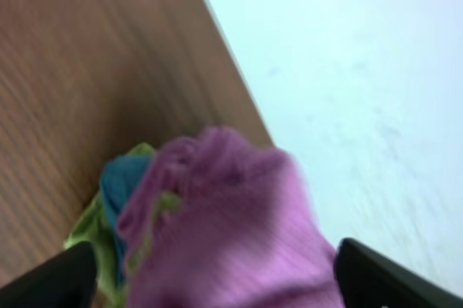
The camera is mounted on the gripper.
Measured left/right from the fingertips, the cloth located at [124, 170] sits 67 mm to the left.
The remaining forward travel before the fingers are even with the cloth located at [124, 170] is 117 mm.
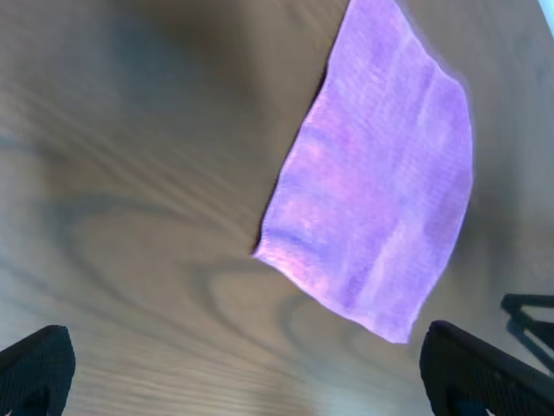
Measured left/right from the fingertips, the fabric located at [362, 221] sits 125 mm to the right.
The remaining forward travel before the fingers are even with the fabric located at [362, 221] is 272 mm.
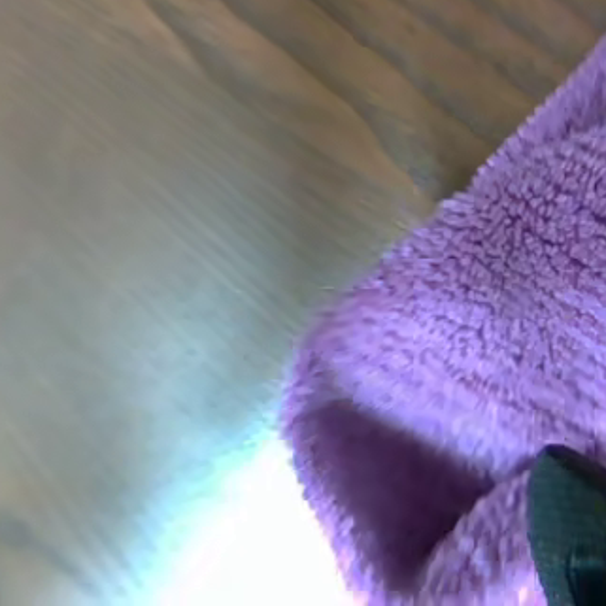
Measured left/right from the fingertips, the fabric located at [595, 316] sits 58 mm to the right.
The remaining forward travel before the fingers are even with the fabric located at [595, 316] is 13 mm.
